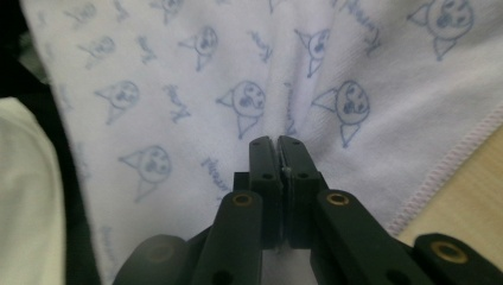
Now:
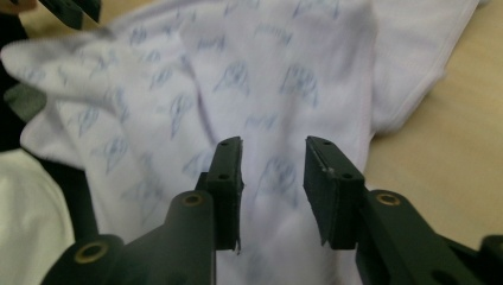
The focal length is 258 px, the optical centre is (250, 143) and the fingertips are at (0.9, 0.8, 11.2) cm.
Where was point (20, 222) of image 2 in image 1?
[4, 179]
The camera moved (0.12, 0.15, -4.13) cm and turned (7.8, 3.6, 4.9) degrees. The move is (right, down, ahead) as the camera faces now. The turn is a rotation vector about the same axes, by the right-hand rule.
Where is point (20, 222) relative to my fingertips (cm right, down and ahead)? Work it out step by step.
Match in image 1: (4, 179)
Lens distortion: small
With the camera's turn undone = (4, 179) rotated by (-7.8, -3.6, -4.9) degrees = (-33, 244)
Shift in x = -33 - 20 = -53 px
Pixels from centre = -33 - 250 = -283 px
Depth = (focal length × move right - pixels from centre × move ahead) / shift = (258 × 0.12 - (-283) × (-4.13)) / (-53) = (30.96 - 1168.79) / (-53) = -1137.83 / (-53) = 21.5 cm
Right of the camera ≈ -19.3 cm
Down from the camera ≈ 6.7 cm
From the fingertips = (right, down, depth) - fingertips = (-19.3, 6.7, 21.5) - (0.9, 0.8, 11.2) = (-20.2, 5.9, 10.3) cm
Between the fingers? no
